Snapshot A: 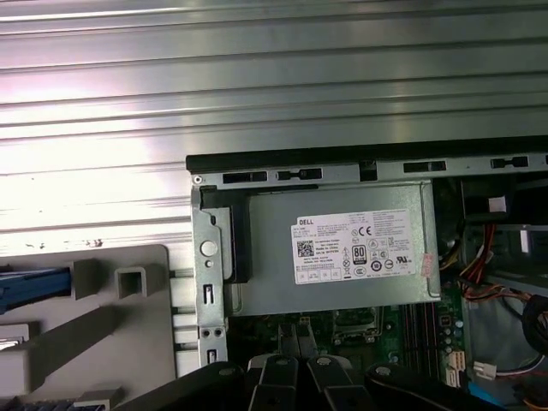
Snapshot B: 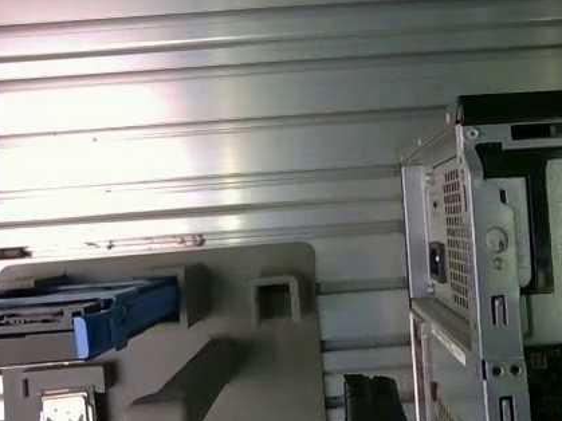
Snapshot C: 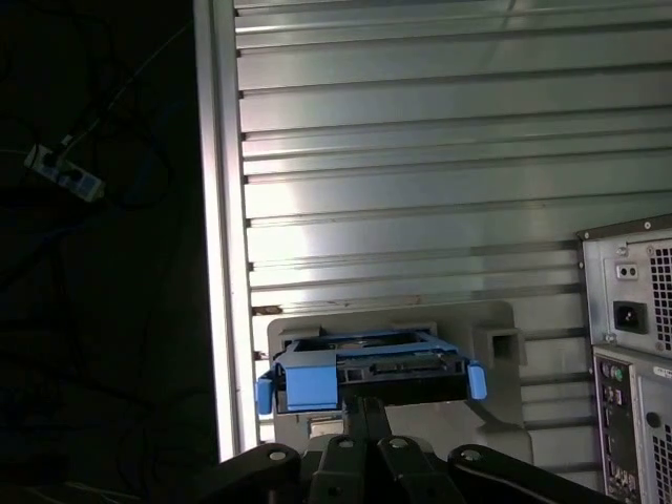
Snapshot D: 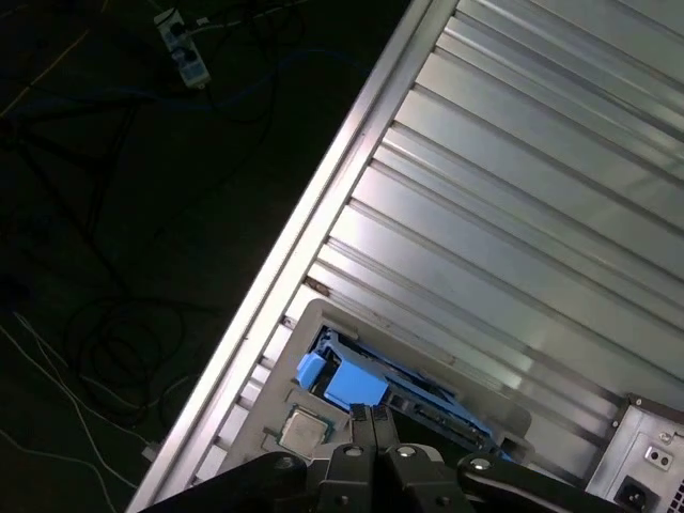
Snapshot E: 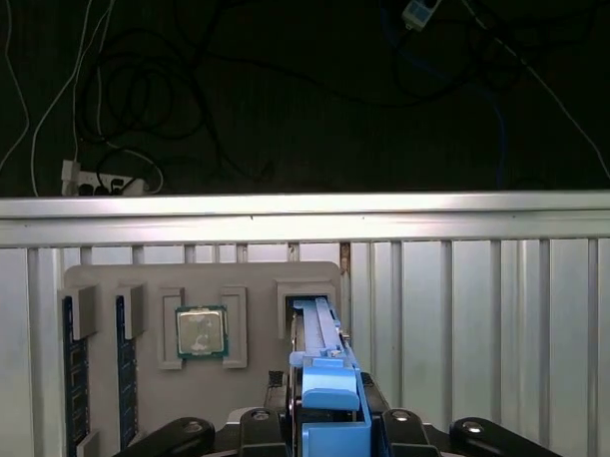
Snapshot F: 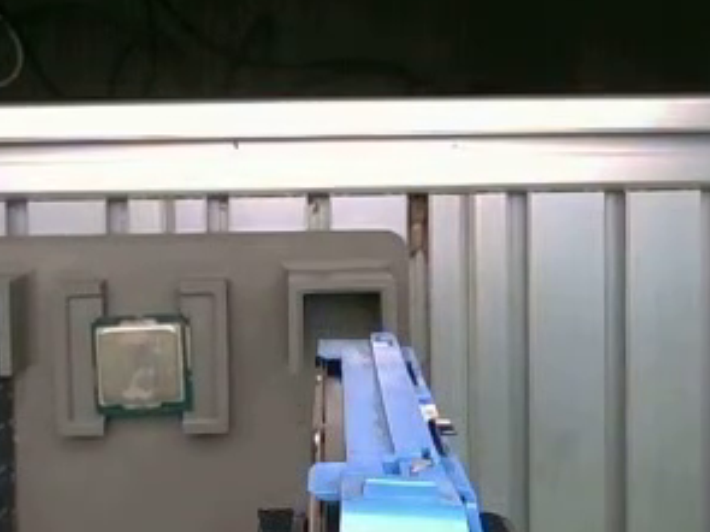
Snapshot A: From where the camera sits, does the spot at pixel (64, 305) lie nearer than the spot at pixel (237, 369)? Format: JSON {"result": false}
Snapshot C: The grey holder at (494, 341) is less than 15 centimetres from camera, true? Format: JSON {"result": false}
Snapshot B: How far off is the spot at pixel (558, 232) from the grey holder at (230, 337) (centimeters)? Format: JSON {"result_cm": 23.6}
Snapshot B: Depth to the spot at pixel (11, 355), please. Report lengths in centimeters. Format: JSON {"result_cm": 22.9}
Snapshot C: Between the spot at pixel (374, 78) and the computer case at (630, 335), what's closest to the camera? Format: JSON {"result": "computer case at (630, 335)"}
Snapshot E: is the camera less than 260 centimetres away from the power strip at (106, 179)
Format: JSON {"result": true}
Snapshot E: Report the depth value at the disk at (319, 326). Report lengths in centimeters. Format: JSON {"result_cm": 20.1}
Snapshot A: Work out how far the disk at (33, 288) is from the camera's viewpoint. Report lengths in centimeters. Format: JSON {"result_cm": 27.7}
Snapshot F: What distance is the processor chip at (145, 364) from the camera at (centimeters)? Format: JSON {"result_cm": 36.2}
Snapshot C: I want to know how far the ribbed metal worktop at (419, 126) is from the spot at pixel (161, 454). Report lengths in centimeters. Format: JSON {"result_cm": 121.1}
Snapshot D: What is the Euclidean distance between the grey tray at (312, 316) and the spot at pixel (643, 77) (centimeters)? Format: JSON {"result_cm": 37.2}
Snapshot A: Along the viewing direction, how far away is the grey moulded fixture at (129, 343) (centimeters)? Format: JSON {"result_cm": 36.1}
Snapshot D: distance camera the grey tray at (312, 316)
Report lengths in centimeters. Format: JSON {"result_cm": 36.2}
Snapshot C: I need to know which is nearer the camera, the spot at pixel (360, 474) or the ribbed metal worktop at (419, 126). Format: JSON {"result": "spot at pixel (360, 474)"}
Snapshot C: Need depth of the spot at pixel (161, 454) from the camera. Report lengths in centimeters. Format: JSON {"result_cm": 118.9}
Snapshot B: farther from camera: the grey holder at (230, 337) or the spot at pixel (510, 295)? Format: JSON {"result": "grey holder at (230, 337)"}
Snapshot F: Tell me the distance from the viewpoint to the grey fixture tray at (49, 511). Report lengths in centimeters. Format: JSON {"result_cm": 37.7}
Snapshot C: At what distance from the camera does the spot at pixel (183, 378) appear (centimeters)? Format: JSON {"result_cm": 119.4}
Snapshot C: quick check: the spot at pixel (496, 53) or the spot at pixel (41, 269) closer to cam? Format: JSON {"result": "spot at pixel (496, 53)"}
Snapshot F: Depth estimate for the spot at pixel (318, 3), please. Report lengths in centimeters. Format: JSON {"result_cm": 119.2}
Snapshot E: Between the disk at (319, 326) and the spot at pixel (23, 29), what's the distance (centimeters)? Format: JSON {"result_cm": 138.5}
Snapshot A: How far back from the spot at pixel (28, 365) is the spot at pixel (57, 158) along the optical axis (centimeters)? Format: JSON {"result_cm": 15.1}
